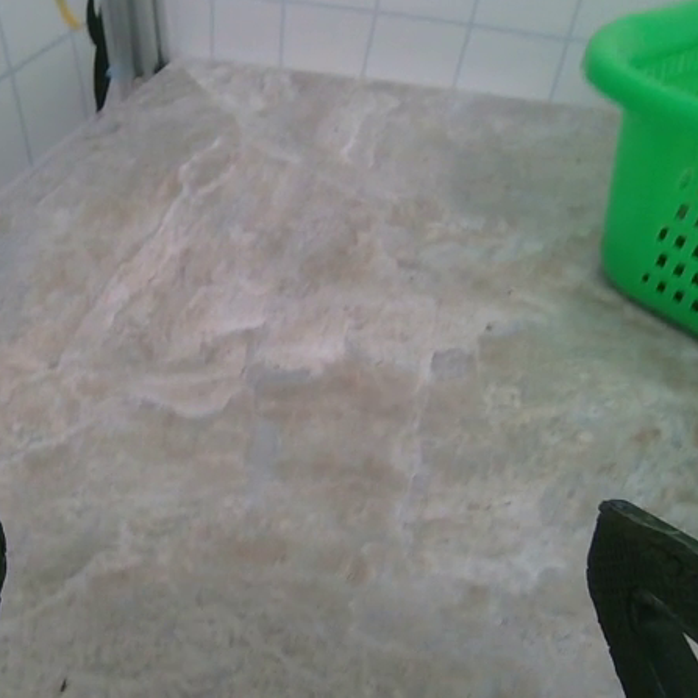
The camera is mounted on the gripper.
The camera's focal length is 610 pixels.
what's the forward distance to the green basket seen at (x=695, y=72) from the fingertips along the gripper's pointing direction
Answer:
23.5 cm
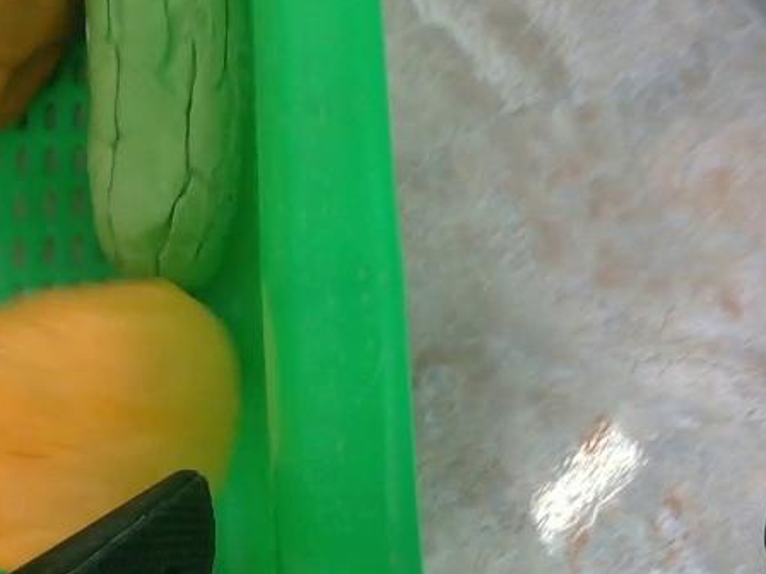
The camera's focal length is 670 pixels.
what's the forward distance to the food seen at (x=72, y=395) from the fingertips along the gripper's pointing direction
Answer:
2.2 cm
